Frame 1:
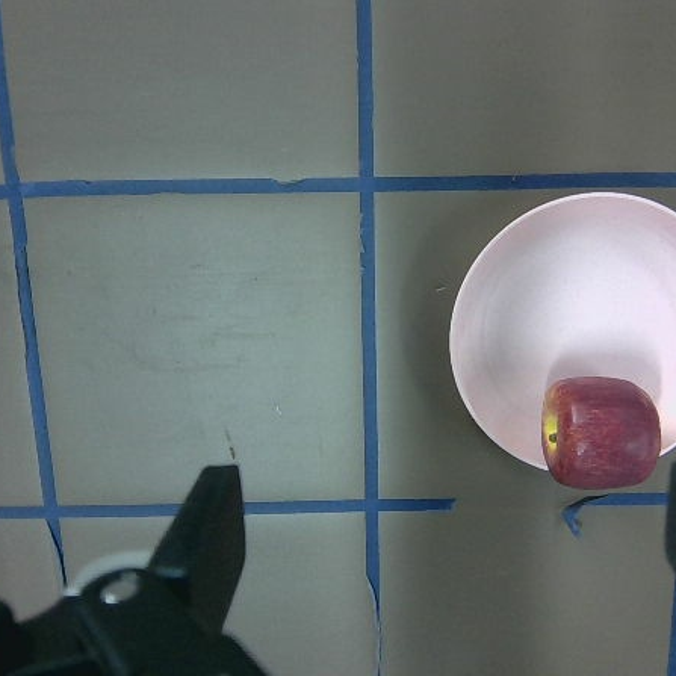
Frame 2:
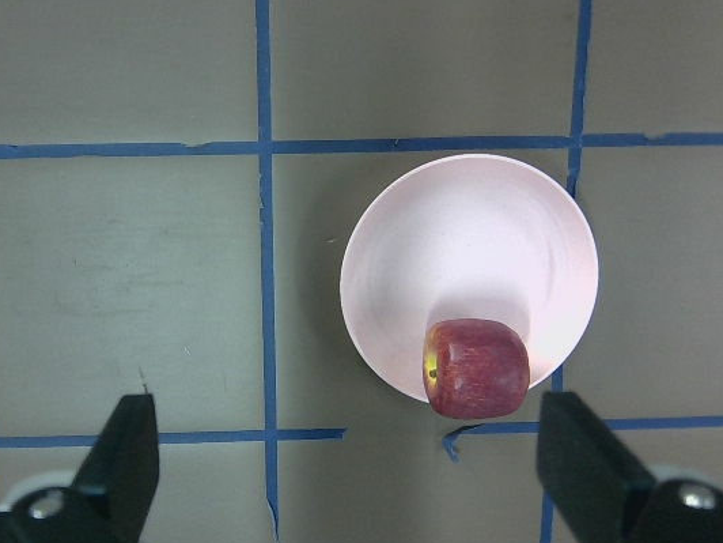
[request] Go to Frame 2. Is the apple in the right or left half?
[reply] right
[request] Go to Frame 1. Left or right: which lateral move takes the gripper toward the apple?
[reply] right
